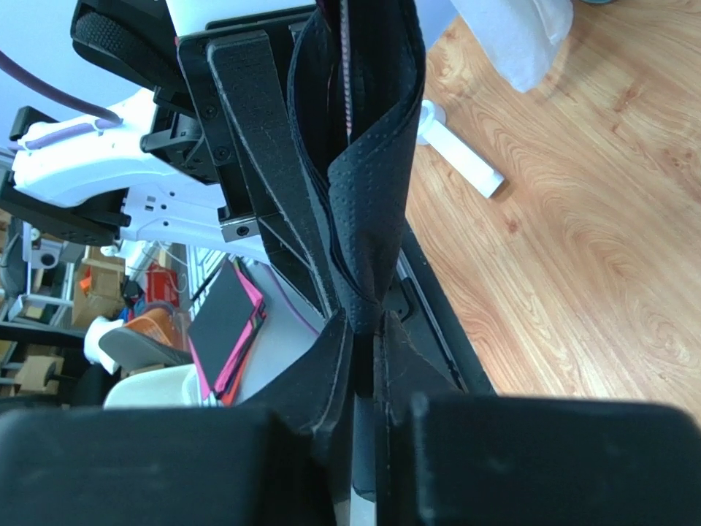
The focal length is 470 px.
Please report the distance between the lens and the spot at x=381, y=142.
approx. 10.0 cm

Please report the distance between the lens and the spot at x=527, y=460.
approx. 3.1 cm

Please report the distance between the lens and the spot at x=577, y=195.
approx. 48.1 cm

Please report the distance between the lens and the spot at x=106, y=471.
approx. 3.2 cm

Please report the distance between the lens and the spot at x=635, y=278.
approx. 41.8 cm

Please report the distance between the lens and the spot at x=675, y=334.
approx. 38.4 cm

